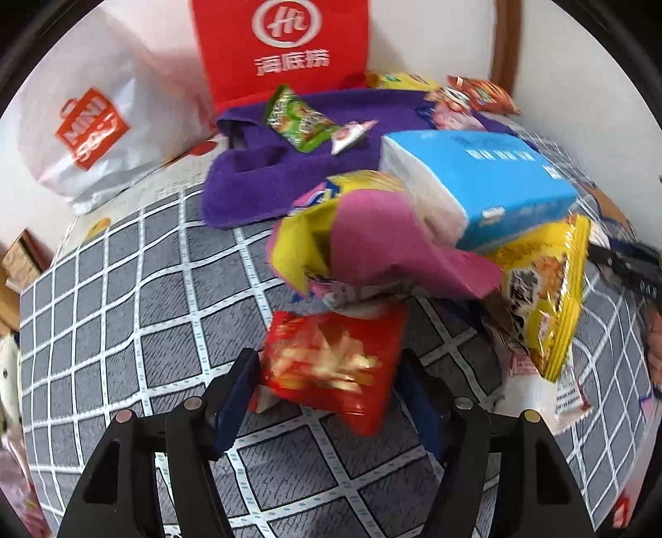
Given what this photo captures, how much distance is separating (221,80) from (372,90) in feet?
0.69

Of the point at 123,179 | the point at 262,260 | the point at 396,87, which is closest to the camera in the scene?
the point at 262,260

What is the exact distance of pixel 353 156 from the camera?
0.15 metres

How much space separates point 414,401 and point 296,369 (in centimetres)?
4.7

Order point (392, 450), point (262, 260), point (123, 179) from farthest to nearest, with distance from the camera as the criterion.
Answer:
point (123, 179), point (262, 260), point (392, 450)

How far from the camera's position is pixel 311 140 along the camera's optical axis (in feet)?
0.74

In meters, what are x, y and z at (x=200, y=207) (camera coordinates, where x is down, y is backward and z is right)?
(-0.065, -0.182, -0.103)

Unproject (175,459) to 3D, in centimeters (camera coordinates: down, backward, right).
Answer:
(4.5, -4.6, -3.9)

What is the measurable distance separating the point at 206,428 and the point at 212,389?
0.71 inches

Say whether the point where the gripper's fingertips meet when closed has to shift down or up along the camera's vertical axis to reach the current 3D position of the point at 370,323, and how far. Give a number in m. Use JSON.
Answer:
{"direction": "up", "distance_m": 0.020}

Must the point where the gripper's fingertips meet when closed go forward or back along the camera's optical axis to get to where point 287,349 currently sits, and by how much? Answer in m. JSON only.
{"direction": "back", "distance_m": 0.029}

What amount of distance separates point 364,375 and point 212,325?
0.09 meters

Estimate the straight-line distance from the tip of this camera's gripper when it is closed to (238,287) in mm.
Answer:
65

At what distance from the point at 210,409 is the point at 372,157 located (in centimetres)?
17.5

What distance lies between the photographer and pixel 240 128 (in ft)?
0.81

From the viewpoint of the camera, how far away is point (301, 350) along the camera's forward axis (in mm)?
98

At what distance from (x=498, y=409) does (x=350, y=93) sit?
383 millimetres

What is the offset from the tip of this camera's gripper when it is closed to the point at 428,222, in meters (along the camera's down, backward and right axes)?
(-0.071, 0.000, 0.057)

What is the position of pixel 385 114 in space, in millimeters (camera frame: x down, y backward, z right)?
(-241, -286, 82)

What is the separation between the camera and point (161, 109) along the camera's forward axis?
201 millimetres

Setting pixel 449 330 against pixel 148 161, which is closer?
pixel 449 330

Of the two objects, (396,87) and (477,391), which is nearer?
(477,391)

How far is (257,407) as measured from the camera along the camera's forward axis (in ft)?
0.35

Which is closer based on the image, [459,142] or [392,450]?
[392,450]

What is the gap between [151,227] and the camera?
6.87 inches

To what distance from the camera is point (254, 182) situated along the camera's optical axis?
15.0 centimetres

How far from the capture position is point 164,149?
0.801ft
